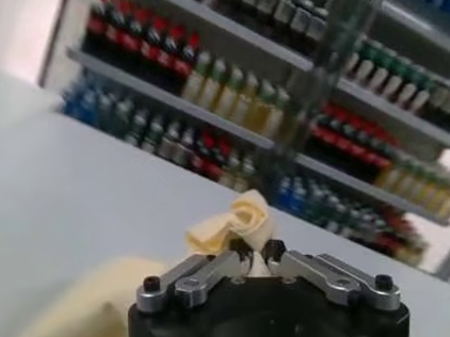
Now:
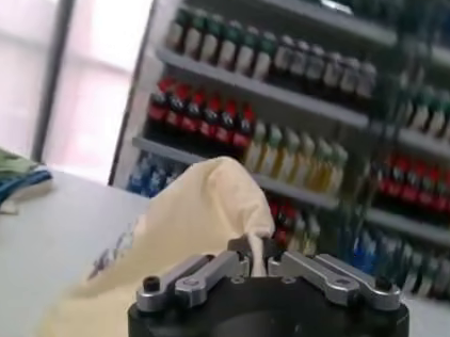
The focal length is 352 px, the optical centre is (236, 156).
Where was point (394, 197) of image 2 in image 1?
[327, 146]
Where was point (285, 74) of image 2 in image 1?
[235, 3]
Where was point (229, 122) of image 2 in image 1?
[172, 47]
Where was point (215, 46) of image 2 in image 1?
out of view
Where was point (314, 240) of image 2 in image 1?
[246, 178]
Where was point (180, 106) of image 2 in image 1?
[122, 22]
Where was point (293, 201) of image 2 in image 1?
[230, 137]
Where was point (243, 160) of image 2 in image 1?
[183, 89]
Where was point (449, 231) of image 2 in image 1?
[373, 185]
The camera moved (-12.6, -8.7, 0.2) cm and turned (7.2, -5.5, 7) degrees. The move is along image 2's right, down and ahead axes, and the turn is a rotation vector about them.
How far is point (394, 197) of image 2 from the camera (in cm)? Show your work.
Same point in image 1: (327, 146)
Lens distortion: small
Corrected for the turn = (327, 146) rotated by (-7.2, 5.5, -7) degrees = (365, 177)
Disparity in x = 365 - 394 = -29 px
Pixels from centre = 365 - 236 = 129 px
Depth = (focal length * move right - pixels from centre * move ahead) / disparity = (352 * (-12.6) - 129 * 0.2) / (-29) = (-4435.2 - 25.8) / (-29) = -4461 / (-29) = 153.8 cm
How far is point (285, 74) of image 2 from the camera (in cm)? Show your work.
Same point in image 1: (235, 3)
Lens distortion: small
Corrected for the turn = (235, 3) rotated by (-7.2, 5.5, -7) degrees = (253, 52)
Disparity in x = 253 - 285 = -32 px
Pixels from centre = 253 - 236 = 17 px
Depth = (focal length * move right - pixels from centre * move ahead) / disparity = (352 * (-12.6) - 17 * 0.2) / (-32) = (-4435.2 - 3.4) / (-32) = -4438.6 / (-32) = 138.7 cm
